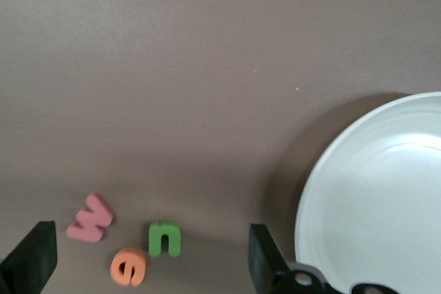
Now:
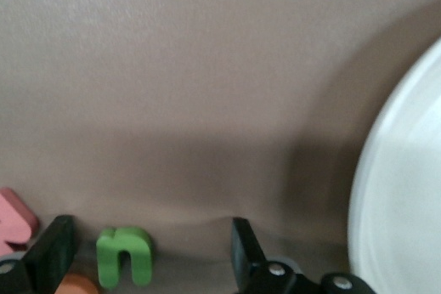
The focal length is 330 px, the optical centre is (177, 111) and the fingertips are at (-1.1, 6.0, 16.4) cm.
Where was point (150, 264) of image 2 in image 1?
[180, 243]
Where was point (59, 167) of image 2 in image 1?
[129, 182]
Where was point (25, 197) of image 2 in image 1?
[107, 199]
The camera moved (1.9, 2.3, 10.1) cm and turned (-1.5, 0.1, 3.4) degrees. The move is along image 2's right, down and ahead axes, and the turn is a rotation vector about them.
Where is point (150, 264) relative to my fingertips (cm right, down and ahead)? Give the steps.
In image 1: (180, 243)
Lens distortion: small
Corrected for the turn = (180, 243) rotated by (1.5, -0.1, -3.4) degrees = (187, 233)
Shift in x = 187 − 150 = 37 px
Pixels from centre = 187 − 177 = 10 px
Depth = (focal length × move right − pixels from centre × move ahead) ÷ shift = (330 × 1.9 − 10 × 10.1) ÷ 37 = (627 − 101) ÷ 37 = 526 ÷ 37 = 14.2 cm
Right of the camera = (x − centre x) × depth ÷ focal length = (150 − 177) × 14.2 ÷ 330 = -1.2 cm
Down from the camera = (y − centre y) × depth ÷ focal length = (264 − 111) × 14.2 ÷ 330 = 6.6 cm
Offset = (right, down, depth) − fingertips = (-1.2, 6.6, 14.2) − (-1.1, 6.0, 16.4) = (-0.1, 0.6, -2.2) cm
Between the fingers? yes
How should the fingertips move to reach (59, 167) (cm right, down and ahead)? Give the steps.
In image 1: (129, 182)
Lens distortion: small
Corrected for the turn = (129, 182) rotated by (1.5, -0.1, -3.4) degrees = (133, 176)
Shift in x = 133 − 59 = 74 px
Pixels from centre = 133 − 177 = -44 px
Depth = (focal length × move right − pixels from centre × move ahead) ÷ shift = (330 × 1.9 − (-44) × 10.1) ÷ 74 = (627 − (-444.4)) ÷ 74 = 1071.4 ÷ 74 = 14.5 cm
Right of the camera = (x − centre x) × depth ÷ focal length = (59 − 177) × 14.5 ÷ 330 = -5.2 cm
Down from the camera = (y − centre y) × depth ÷ focal length = (167 − 111) × 14.5 ÷ 330 = 2.5 cm
Offset = (right, down, depth) − fingertips = (-5.2, 2.5, 14.5) − (-1.1, 6.0, 16.4) = (-4.1, -3.5, -1.9) cm
Between the fingers? no
